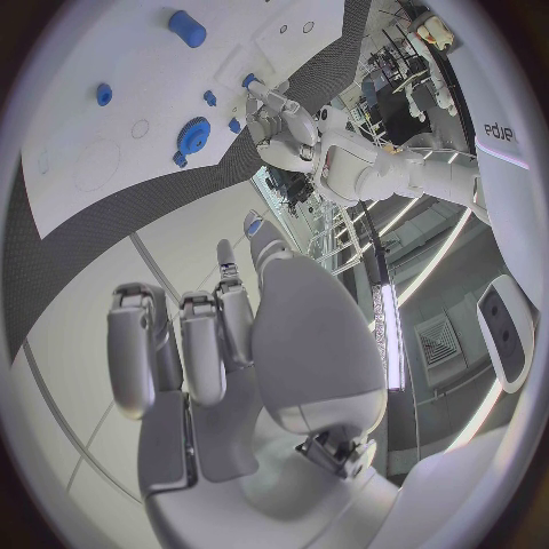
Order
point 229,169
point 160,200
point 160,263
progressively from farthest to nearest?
1. point 160,263
2. point 229,169
3. point 160,200

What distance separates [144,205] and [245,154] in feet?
1.148

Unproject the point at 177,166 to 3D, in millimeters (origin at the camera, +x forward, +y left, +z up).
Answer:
(250, 183, 173)

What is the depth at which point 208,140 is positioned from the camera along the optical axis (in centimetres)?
25.8

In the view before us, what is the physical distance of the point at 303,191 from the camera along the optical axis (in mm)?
2164

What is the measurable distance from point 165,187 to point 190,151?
0.108 meters

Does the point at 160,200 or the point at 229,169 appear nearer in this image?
the point at 160,200

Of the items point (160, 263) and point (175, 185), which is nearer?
point (175, 185)

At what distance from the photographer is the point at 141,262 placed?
2.056ft

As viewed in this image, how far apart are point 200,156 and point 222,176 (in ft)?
0.711

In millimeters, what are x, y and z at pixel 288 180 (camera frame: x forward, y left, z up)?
(2013, -276, 1058)

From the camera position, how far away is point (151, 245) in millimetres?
681

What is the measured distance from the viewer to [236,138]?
332 mm

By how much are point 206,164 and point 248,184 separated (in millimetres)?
1114

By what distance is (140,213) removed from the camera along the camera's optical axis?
256 millimetres

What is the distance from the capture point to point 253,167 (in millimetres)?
661

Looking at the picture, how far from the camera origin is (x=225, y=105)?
202 millimetres

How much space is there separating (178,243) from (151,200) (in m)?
0.617

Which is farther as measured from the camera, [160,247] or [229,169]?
[160,247]

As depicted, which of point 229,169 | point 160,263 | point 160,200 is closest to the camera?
point 160,200

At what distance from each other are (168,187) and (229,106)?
18.8 centimetres

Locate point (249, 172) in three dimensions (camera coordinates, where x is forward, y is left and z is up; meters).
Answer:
(0.690, 0.094, 0.399)

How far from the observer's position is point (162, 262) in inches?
28.51
